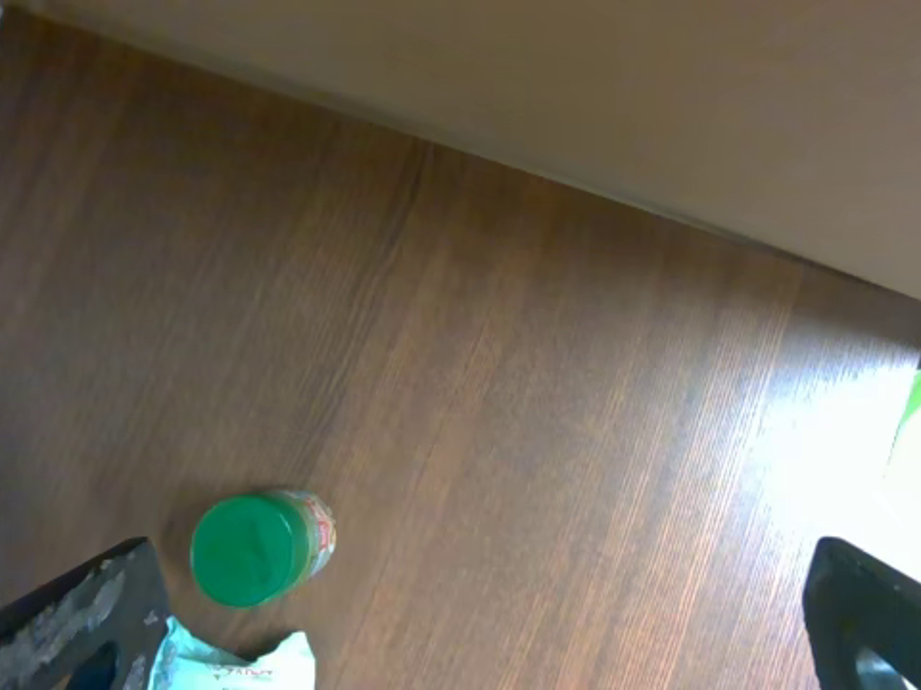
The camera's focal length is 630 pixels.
What distance is the green jar from the camera at? In centimeters, please. Round it. Reply in plain English. The camera is separated from the green jar by 37 cm.
How far should the jaws open to grab the green jar? In centimeters, please. Round it. Reply in plain English. The green jar has a width of 6 cm.
Actual length of the green jar, please. In centimeters, please. Round it. Reply in plain English. The length of the green jar is about 9 cm.
